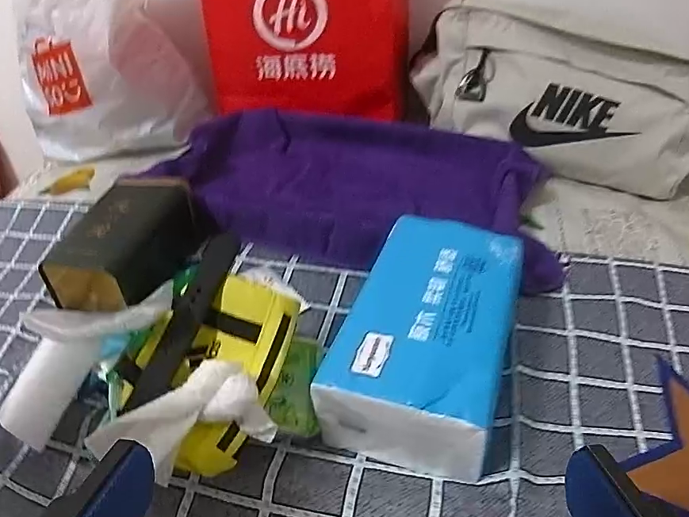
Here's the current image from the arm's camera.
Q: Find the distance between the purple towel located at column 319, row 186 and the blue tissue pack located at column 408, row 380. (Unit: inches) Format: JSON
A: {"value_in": 11.4}
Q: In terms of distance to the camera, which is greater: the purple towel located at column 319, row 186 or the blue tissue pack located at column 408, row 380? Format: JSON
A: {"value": "purple towel"}
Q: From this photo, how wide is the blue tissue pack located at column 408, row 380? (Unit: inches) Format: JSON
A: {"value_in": 3.3}
